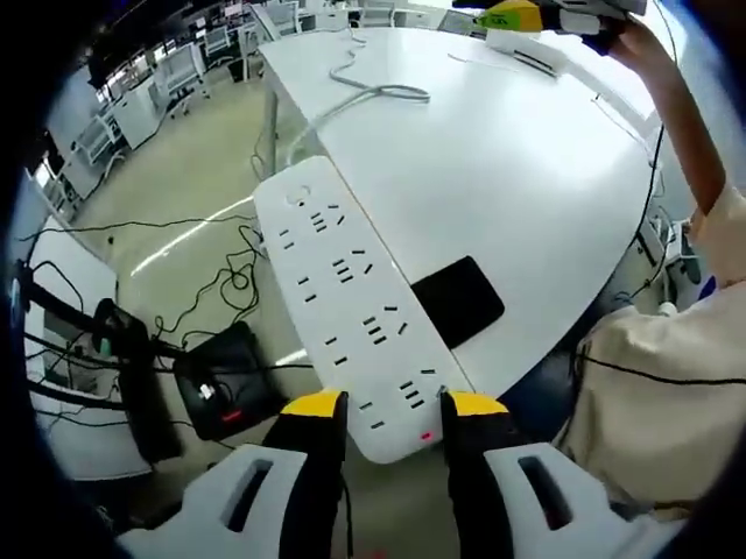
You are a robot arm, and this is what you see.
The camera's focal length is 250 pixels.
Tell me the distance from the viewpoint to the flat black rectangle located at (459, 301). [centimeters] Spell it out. Sixteen centimetres
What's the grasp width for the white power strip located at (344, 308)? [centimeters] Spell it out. Seven centimetres
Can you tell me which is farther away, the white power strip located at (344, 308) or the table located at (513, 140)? The table
